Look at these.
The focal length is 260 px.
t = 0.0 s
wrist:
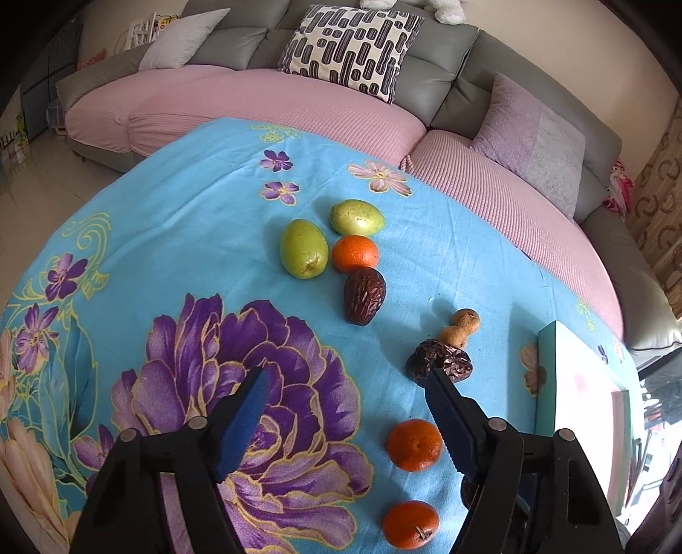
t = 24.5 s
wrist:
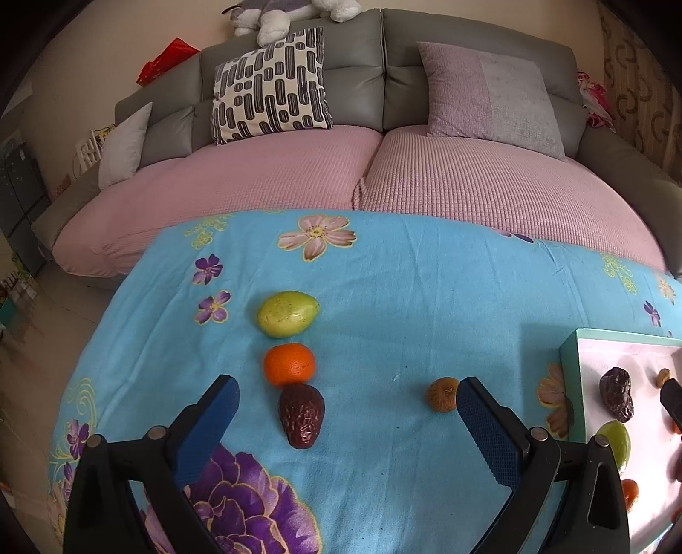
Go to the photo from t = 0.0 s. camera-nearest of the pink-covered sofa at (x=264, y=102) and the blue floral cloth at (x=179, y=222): blue floral cloth
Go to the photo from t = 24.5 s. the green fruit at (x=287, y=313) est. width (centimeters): 5.1
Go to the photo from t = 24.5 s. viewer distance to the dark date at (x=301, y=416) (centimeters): 15.3
